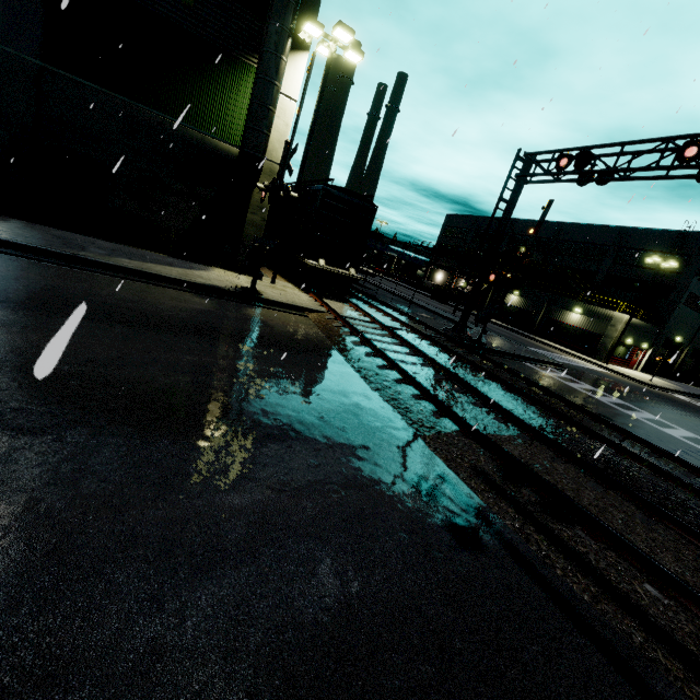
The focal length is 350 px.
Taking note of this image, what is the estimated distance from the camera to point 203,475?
12.6 ft

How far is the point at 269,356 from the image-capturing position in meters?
7.97

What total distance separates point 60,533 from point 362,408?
4803mm

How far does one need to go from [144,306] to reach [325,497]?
275 inches

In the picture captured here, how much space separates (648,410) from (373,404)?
1741cm

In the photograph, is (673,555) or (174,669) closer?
(174,669)

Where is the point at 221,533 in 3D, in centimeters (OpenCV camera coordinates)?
(-119, 169, 323)

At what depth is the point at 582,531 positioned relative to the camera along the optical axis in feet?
15.8

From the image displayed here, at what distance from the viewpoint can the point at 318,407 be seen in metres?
6.29

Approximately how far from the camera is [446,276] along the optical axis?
2586 inches

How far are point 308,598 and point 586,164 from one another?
16416 millimetres

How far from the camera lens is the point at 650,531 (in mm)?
5512

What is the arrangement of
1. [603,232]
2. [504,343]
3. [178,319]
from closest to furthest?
[178,319] < [504,343] < [603,232]

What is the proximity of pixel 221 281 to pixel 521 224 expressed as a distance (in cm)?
5348

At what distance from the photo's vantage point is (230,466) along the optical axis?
4109 millimetres

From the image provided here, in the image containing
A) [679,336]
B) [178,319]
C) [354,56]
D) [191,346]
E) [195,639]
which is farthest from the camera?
[679,336]

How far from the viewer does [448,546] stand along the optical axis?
13.1ft

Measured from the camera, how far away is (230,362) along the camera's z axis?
6.94 meters

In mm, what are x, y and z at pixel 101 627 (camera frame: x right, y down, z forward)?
(-1625, 1810, 2285)

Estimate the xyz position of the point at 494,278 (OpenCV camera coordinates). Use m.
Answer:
(7.34, -3.63, 17.73)

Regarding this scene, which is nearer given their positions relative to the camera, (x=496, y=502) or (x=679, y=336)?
(x=496, y=502)

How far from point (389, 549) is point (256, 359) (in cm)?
494

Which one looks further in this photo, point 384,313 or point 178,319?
point 384,313
